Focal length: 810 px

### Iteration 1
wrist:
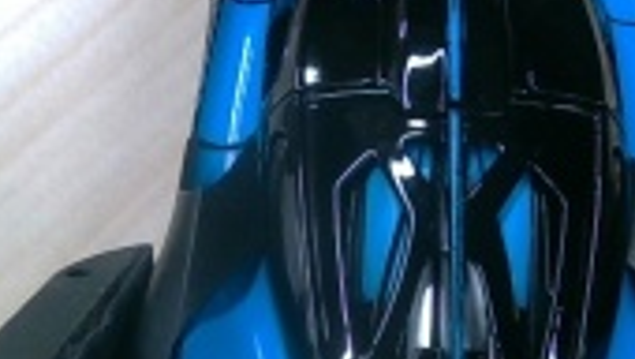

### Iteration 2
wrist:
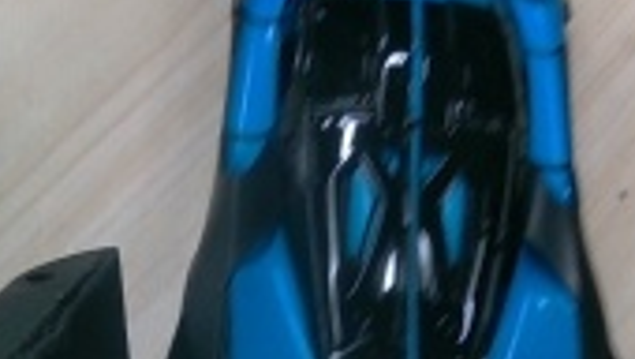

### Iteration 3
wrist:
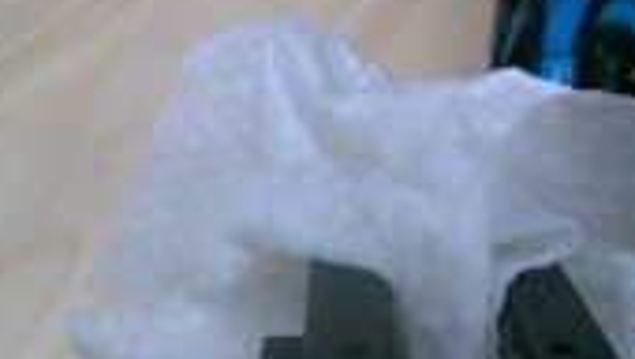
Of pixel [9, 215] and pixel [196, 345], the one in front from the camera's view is pixel [196, 345].
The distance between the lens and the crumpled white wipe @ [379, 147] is 9.5cm.
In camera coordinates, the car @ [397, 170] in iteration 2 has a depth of 12.9cm.
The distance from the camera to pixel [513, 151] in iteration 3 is 9.2cm.
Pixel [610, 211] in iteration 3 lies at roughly 9.0cm from the camera.
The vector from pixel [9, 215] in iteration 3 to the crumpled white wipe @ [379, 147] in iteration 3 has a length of 8.9cm.
